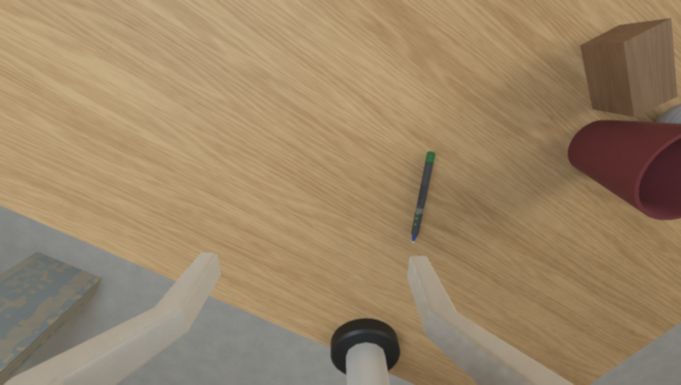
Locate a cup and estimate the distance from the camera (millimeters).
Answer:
[627,160], 224 millimeters

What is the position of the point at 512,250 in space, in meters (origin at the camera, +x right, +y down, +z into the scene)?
(0.198, 0.067, 0.340)

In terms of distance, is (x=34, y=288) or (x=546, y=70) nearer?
(x=546, y=70)

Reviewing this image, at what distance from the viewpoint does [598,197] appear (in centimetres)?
31.5

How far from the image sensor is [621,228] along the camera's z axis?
33.1cm

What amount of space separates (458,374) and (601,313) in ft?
0.665

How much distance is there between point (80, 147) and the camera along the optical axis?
284 millimetres

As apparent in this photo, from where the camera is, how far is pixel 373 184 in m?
0.304

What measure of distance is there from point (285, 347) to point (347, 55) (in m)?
1.360

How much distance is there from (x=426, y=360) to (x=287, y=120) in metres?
0.371

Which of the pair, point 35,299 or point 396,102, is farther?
point 35,299

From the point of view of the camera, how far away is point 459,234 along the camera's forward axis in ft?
1.084

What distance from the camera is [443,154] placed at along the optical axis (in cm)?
29.3

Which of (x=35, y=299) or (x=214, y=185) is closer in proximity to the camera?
(x=214, y=185)

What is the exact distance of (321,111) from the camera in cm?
27.4

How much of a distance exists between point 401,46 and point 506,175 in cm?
16.6

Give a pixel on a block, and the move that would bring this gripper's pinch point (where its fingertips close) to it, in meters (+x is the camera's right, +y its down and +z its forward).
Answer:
(631, 67), offset (0.230, -0.123, 0.108)

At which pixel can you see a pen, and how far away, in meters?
[422, 194], 0.301 meters

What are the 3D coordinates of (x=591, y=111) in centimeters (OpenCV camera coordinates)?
(23.6, -7.6, 27.8)

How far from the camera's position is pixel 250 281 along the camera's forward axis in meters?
0.352
